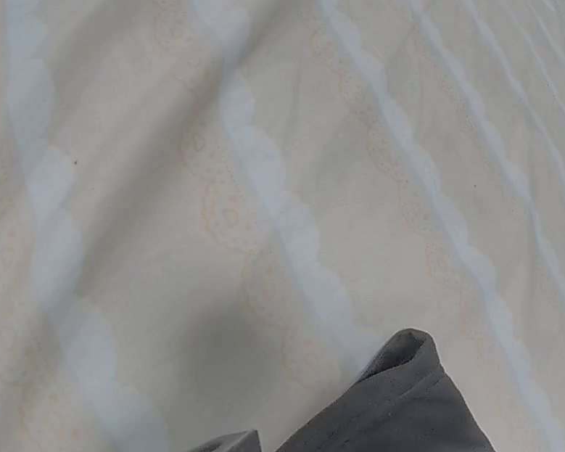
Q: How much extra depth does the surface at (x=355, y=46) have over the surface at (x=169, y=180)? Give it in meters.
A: 0.054
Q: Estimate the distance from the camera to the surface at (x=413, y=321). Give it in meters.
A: 0.146
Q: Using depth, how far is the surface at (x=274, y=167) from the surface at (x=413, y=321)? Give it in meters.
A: 0.083
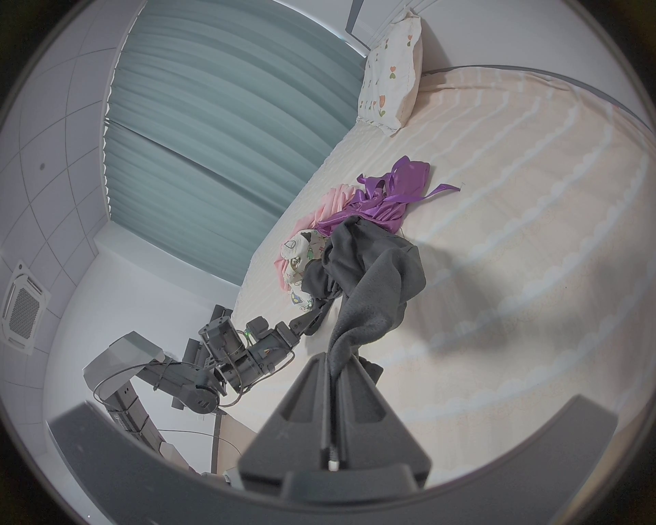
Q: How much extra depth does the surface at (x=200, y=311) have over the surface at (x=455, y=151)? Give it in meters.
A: 2.198
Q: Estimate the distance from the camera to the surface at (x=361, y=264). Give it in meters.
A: 0.272
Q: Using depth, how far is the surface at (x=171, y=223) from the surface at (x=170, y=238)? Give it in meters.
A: 0.318
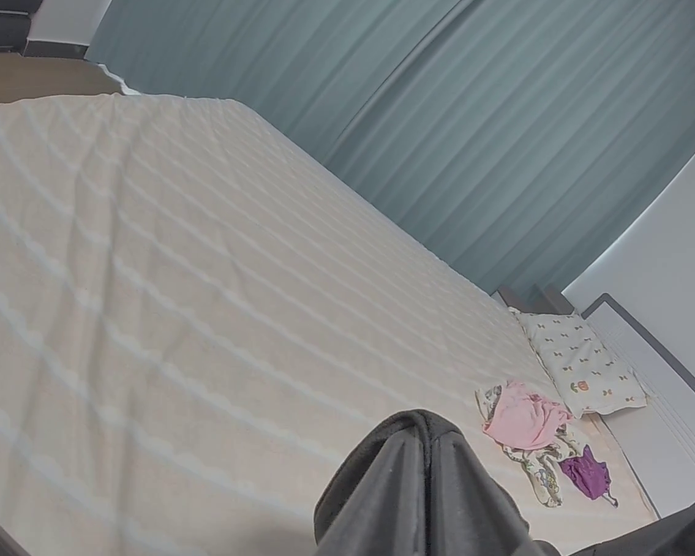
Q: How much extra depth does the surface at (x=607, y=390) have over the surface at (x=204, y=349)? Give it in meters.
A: 0.578
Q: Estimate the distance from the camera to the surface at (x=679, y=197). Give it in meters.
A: 1.175
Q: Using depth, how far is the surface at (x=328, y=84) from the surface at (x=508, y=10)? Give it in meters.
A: 0.981
